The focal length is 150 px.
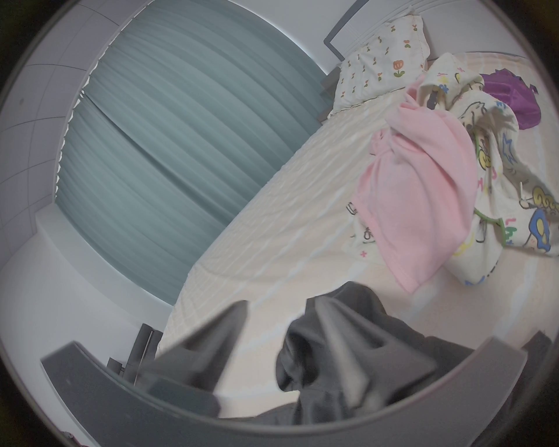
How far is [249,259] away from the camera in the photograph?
420mm

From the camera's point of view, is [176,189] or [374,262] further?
[176,189]

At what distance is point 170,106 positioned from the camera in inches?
35.00

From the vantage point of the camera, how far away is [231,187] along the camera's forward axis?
1.282 metres

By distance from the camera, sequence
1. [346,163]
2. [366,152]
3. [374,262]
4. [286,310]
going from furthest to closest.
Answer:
[346,163]
[366,152]
[286,310]
[374,262]

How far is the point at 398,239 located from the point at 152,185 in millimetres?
1696

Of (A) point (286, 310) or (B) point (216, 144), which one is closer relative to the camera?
(A) point (286, 310)

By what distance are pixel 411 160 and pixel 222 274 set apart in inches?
22.20

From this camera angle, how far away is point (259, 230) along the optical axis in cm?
50.2

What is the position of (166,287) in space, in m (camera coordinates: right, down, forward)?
(-1.528, 0.862, 1.667)

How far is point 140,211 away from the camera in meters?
1.219

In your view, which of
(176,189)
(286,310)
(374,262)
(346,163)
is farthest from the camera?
(176,189)

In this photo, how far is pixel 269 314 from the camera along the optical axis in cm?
22.6

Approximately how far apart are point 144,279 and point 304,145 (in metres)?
2.431

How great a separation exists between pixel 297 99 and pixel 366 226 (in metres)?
1.393

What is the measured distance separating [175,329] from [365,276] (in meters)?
0.821

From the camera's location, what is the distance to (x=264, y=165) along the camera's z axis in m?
1.245

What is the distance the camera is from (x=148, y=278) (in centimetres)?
155.4

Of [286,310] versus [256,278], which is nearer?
[286,310]

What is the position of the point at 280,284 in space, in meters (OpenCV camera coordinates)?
(0.003, 0.107, 0.257)

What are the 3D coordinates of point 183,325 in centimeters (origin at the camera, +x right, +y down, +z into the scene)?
(-39.7, 42.2, 48.7)

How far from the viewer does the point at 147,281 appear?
1572 millimetres

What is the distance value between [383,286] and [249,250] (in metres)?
0.387
